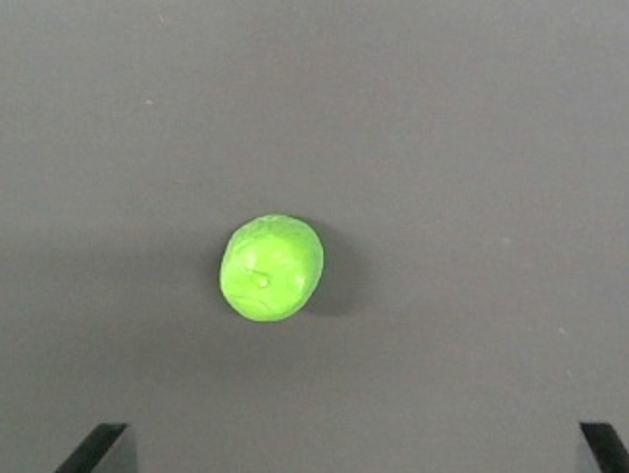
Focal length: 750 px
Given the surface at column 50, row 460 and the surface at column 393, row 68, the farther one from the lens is the surface at column 50, row 460.
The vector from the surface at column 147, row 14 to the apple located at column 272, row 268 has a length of 212 millimetres.
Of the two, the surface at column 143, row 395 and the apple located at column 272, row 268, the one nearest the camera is the apple located at column 272, row 268.
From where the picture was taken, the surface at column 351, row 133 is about 562 millimetres away.
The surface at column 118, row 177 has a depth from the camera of 592 millimetres.
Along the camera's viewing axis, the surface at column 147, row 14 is 557 millimetres out.
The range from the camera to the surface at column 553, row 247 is 567 millimetres.
